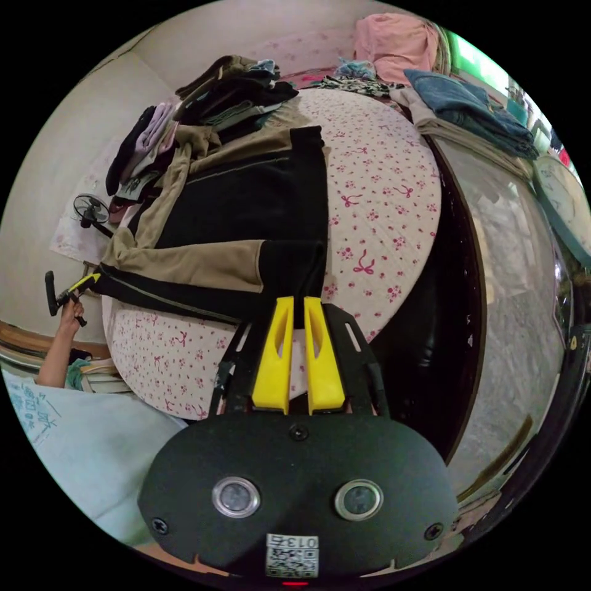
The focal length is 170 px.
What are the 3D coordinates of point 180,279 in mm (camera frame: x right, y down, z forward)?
(-197, -35, 255)

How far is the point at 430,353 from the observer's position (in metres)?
0.472

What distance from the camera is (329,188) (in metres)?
0.237

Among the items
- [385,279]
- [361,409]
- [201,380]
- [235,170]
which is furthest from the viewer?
[235,170]

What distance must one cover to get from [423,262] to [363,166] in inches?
7.65

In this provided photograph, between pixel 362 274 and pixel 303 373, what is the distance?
139 mm

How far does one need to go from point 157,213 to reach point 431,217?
2.051ft

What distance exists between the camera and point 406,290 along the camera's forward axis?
0.180 m

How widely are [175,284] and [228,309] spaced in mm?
135

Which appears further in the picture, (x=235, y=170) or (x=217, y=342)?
(x=235, y=170)

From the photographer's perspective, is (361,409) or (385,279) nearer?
(361,409)

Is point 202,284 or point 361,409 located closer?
point 361,409

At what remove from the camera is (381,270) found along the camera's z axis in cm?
19.2

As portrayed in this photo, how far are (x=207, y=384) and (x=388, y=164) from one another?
0.472 meters

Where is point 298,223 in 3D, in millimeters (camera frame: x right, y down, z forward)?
(4, -108, 229)

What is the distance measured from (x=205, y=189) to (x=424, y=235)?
443 millimetres

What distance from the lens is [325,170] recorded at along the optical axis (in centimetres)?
24.3

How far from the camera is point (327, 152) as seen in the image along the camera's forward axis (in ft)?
0.847

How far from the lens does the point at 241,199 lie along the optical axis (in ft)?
0.892

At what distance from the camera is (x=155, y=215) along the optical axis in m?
0.363

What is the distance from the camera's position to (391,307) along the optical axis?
0.182 metres

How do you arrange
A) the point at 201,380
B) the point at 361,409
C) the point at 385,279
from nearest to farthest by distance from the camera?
the point at 361,409 → the point at 385,279 → the point at 201,380

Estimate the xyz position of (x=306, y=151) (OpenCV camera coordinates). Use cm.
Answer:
(2.2, -27.5, 25.0)
